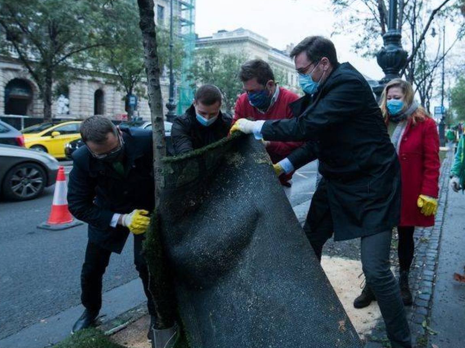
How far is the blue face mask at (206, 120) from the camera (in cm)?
302.6
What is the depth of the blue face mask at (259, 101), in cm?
317.0
